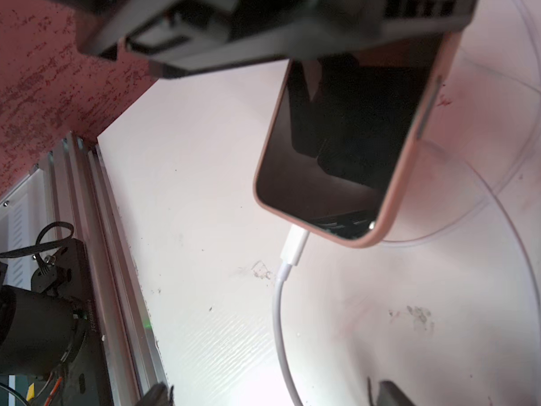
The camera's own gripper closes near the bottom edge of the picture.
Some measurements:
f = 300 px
fingers to the phone seen at (388, 84) forward along the gripper's axis: 6.4 cm.
lateral correction for the phone seen at (388, 84): Right.
